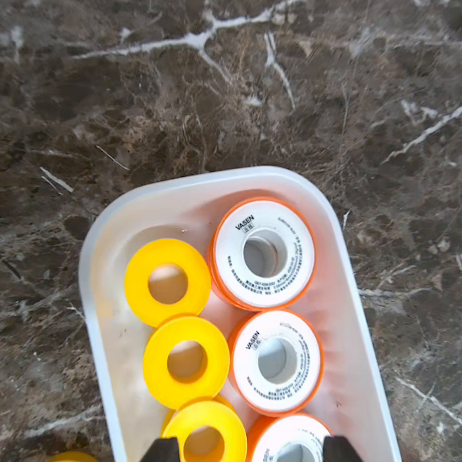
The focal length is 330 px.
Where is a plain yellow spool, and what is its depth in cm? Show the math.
Pixel: (165, 251)
Opposite edges: (154, 241), (177, 315)
Span in the image = √((177 − 154)² + (315 − 241)²) = 77 px
Real span ≈ 5.0 cm
Distance from the camera = focal length × real span / span in the image = 330 × 5.0 / 77 = 21.4 cm
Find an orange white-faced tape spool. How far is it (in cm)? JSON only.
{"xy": [260, 254], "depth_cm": 23.5}
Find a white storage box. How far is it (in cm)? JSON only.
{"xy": [179, 209], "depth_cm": 22.5}
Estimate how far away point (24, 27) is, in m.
0.248
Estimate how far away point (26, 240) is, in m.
0.231
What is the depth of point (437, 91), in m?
0.352
